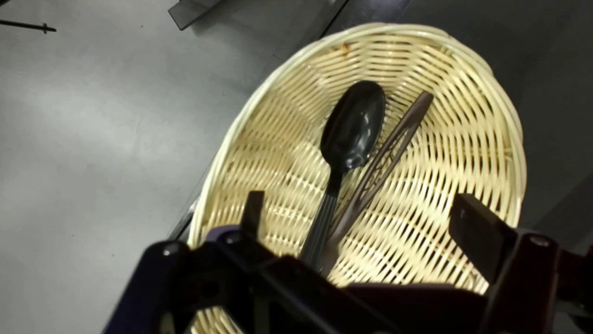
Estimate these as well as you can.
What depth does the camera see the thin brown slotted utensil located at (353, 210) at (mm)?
About 209 millimetres from the camera.

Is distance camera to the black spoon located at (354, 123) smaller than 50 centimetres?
Yes.

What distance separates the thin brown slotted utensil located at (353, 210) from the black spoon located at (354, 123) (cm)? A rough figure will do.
I get 5 centimetres.

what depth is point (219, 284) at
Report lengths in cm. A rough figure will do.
Looks like 11 centimetres.

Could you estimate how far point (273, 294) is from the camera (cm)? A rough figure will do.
9 centimetres or so.

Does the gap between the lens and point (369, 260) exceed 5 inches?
Yes.

